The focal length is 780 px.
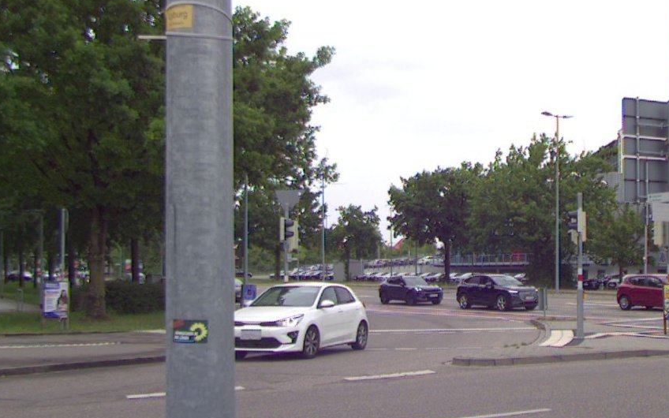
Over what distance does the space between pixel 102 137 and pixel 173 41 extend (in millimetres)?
21678

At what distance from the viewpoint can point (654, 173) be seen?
840 inches

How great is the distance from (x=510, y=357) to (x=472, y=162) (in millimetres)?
62783

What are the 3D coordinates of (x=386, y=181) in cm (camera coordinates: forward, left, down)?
(7286, -498, -244)

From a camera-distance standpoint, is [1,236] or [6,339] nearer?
[6,339]

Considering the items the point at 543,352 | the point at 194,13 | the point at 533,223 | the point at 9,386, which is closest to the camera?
the point at 194,13

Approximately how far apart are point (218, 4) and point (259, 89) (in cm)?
2431

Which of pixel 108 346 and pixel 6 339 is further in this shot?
pixel 6 339

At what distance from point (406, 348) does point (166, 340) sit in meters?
5.62

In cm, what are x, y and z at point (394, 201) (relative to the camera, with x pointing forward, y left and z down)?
(7606, -606, -66)

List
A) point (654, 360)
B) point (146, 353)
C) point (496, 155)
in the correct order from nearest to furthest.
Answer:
point (654, 360), point (146, 353), point (496, 155)

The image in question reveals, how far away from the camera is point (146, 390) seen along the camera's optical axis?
9584mm

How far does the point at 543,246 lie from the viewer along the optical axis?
64.8 m

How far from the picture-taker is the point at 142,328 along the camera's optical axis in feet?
65.6

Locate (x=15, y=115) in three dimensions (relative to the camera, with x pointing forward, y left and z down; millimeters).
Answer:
(21692, 8316, -2331)

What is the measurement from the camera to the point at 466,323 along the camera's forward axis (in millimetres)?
22916

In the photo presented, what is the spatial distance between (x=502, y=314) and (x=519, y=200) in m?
35.5

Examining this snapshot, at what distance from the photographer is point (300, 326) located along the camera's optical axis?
1488 centimetres

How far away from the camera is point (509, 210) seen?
68.1 meters

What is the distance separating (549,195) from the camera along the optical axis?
61064 mm

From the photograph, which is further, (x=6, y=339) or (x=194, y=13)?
(x=6, y=339)

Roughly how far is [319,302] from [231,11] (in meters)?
13.5

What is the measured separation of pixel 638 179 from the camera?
69.7 feet
